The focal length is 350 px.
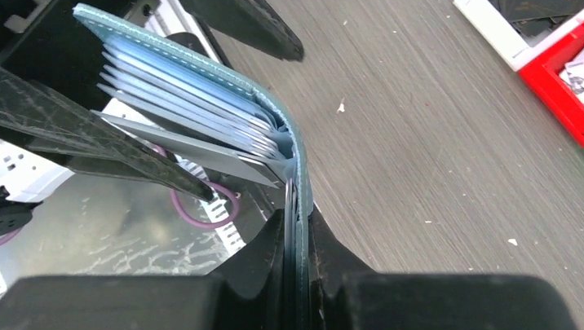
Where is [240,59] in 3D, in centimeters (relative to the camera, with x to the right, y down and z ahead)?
(-7.5, -15.2, 51.8)

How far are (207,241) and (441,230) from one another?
0.317 m

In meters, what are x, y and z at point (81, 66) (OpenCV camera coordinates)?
(-0.093, -0.044, 0.159)

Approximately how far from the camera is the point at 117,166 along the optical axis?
16.3 centimetres

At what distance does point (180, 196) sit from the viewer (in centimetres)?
51.1

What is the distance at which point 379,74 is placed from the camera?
1.575 feet

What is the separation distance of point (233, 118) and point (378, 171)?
38.5cm

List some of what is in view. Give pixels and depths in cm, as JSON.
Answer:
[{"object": "blue wallet", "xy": [197, 90], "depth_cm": 10.9}, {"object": "grey tabletop", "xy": [450, 138], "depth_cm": 45.6}]

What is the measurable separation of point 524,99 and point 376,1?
23.7 cm

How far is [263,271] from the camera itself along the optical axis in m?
0.081

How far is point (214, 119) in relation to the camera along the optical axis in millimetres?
111

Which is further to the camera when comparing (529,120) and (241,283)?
(529,120)

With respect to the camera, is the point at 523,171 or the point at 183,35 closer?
the point at 183,35

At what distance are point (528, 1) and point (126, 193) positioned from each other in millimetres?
603

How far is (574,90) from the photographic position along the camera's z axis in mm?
421

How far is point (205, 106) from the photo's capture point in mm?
111

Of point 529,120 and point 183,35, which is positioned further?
point 529,120

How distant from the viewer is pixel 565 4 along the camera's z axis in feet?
1.403
